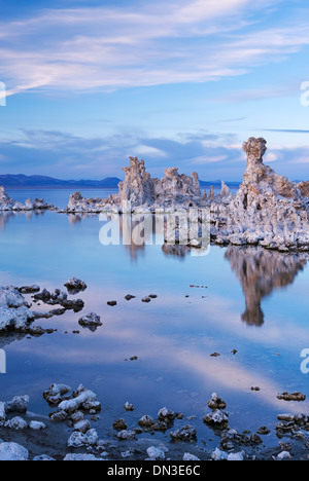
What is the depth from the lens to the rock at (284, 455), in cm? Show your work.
Opposite edges: (276, 458), (292, 457)
Real size parallel to the image plane ≈ 24.9 cm
Size in pixels = sqrt((292 - 276)^2 + (458 - 457)^2) = 16 px
Focal length ≈ 480 px
Distance = focal length * real size / size in pixels = 480 * 24.9 / 16 = 747.0 cm
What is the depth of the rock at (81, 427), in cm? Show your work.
Opposite edges: (73, 426), (90, 426)
Real size parallel to the image plane ≈ 28.6 cm
Size in pixels = 90 - 73 = 17 px
Distance = focal length * real size / size in pixels = 480 * 28.6 / 17 = 807.5 cm
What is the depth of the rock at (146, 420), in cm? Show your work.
Opposite edges: (138, 421), (154, 421)
Real size parallel to the image plane ≈ 27.5 cm
Size in pixels = 154 - 138 = 16 px
Distance = focal length * real size / size in pixels = 480 * 27.5 / 16 = 825.0 cm
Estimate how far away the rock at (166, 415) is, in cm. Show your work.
Opposite edges: (157, 414), (175, 414)
Real size parallel to the image plane ≈ 31.5 cm
Size in pixels = 175 - 157 = 18 px
Distance = focal length * real size / size in pixels = 480 * 31.5 / 18 = 840.0 cm
